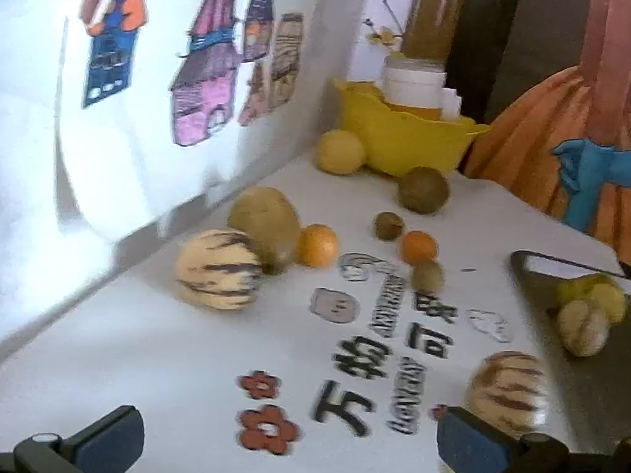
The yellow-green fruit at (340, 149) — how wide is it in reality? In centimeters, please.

6.1 cm or so.

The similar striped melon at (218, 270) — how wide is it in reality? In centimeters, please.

5.1 cm or so.

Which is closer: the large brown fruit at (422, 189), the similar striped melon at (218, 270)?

The similar striped melon is closer.

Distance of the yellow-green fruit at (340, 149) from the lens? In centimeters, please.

Estimated at 52.3 cm.

